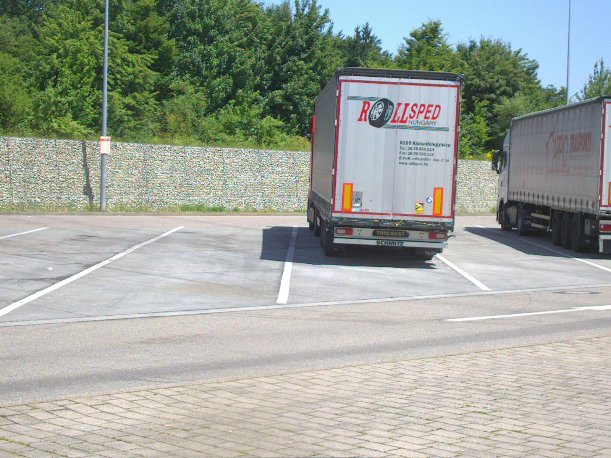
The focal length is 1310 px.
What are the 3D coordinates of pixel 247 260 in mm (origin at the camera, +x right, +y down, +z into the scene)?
(-1189, 645, 26905)

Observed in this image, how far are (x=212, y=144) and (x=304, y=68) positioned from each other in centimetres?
776

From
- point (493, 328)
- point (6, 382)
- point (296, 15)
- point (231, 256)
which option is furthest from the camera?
point (296, 15)

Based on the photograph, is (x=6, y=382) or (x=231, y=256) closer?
(x=6, y=382)

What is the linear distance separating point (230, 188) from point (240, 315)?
3599cm

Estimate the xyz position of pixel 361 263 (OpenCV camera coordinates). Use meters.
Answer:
(1.16, 0.71, 27.27)

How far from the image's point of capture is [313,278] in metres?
23.2

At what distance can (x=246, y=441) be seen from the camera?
752 centimetres

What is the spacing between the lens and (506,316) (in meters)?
17.2

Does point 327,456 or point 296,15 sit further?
point 296,15

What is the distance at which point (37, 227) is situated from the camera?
118 ft

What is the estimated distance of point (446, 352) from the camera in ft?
41.8

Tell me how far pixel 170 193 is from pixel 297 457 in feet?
145

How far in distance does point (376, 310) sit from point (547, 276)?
29.2 feet

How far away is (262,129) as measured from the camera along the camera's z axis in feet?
191

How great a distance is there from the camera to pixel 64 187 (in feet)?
155

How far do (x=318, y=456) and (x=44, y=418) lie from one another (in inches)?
72.6

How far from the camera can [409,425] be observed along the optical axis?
26.8 feet

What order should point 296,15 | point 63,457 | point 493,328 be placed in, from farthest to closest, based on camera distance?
point 296,15, point 493,328, point 63,457

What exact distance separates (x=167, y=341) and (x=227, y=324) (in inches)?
81.8

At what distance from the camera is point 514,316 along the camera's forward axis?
17.2 m

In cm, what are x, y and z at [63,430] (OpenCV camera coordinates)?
(-143, 118, 772)

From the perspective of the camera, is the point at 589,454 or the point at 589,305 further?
the point at 589,305
